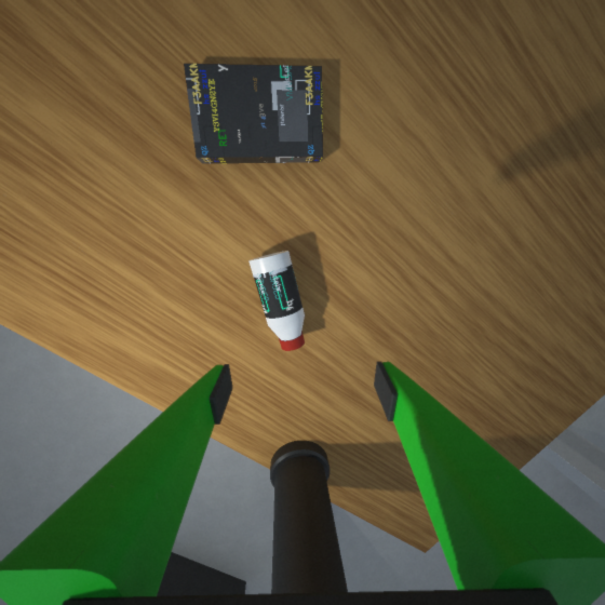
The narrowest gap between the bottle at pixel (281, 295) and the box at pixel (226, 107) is 94 mm.
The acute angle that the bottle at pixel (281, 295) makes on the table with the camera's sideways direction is 76°.
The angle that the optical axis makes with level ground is 74°.
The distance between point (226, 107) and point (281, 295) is 188 mm.
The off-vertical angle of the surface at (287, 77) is 90°.
